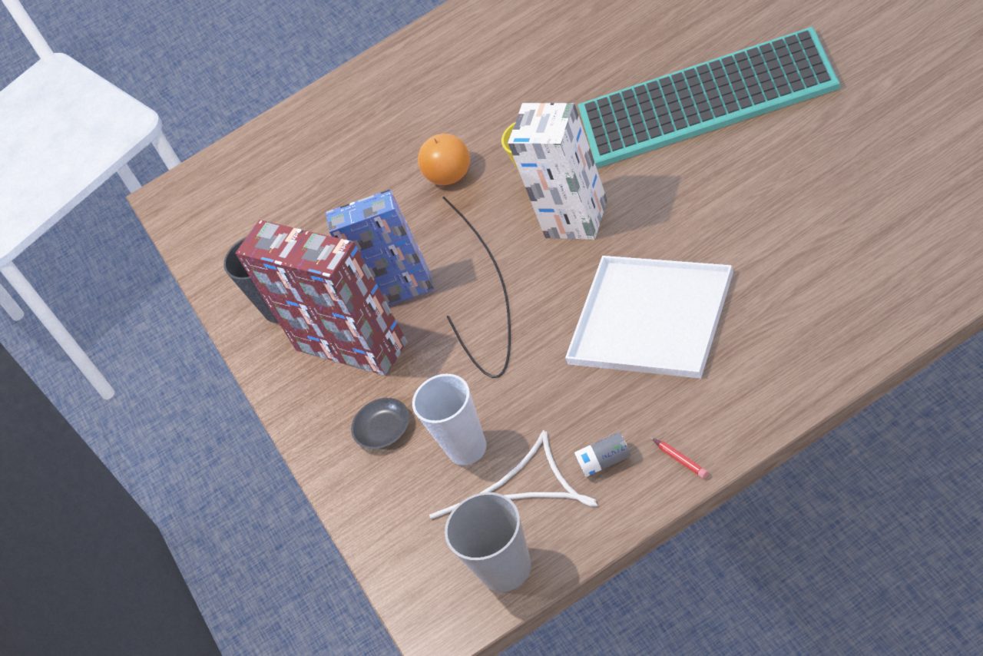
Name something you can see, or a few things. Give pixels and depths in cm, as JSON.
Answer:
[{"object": "bowl", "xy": [380, 423], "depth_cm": 208.9}, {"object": "battery", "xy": [603, 454], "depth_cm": 192.7}]

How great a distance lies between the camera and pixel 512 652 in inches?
104.62

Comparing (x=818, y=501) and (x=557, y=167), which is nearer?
(x=557, y=167)

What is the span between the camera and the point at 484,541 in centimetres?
190.3

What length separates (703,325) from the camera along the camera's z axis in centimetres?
203.9

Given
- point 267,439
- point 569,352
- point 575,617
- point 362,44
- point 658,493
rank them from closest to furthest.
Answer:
1. point 658,493
2. point 569,352
3. point 575,617
4. point 267,439
5. point 362,44

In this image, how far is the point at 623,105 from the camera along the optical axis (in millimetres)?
2309

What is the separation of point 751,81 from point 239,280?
2.546 ft

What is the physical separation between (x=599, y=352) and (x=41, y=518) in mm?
752

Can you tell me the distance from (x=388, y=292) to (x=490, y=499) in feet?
1.467

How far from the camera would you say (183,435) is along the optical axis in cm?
316.7

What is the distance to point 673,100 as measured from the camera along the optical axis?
2286mm

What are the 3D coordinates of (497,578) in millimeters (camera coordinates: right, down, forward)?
(7, 292, 1848)

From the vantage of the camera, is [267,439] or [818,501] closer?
[818,501]

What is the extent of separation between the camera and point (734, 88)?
7.434 feet

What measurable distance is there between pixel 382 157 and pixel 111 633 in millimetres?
818

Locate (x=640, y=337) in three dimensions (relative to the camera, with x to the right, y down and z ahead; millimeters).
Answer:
(192, 12, 2056)

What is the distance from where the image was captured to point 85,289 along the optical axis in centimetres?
351.7
